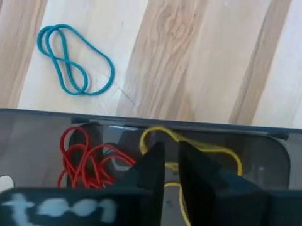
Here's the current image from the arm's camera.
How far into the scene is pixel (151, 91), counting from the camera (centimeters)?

16.5 cm

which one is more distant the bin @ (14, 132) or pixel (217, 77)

the bin @ (14, 132)

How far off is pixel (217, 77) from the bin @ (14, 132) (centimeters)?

18.2 cm

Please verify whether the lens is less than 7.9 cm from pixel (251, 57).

no

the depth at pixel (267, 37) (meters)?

0.151 m

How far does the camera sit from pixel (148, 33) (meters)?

0.165 m

